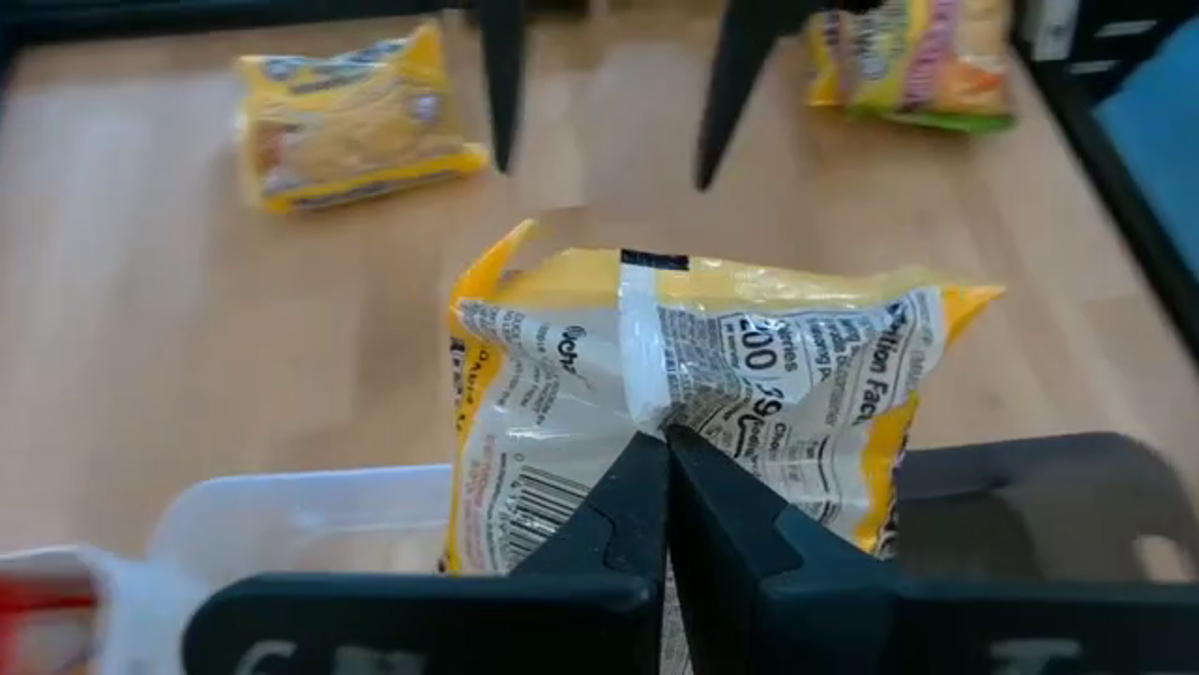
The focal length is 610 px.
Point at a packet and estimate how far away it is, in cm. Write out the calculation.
Location: (347, 124)
Endpoints: (239, 139), (451, 101)
Size in the image = √((451 - 239)² + (139 - 101)²) = 215 px
Actual size ≈ 12.7 cm
Distance from the camera = focal length × actual size / size in the image = 610 × 12.7 / 215 = 36.0 cm
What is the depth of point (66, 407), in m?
0.322
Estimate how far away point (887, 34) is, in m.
0.373
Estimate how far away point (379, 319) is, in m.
0.345
